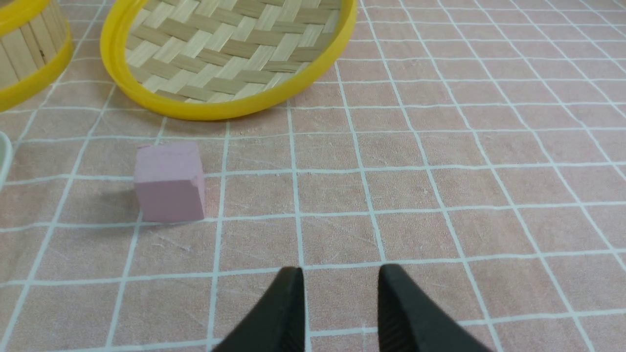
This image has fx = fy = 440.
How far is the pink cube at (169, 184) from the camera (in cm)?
26.5
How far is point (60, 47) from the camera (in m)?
0.380
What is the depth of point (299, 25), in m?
0.372
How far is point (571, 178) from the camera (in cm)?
31.3
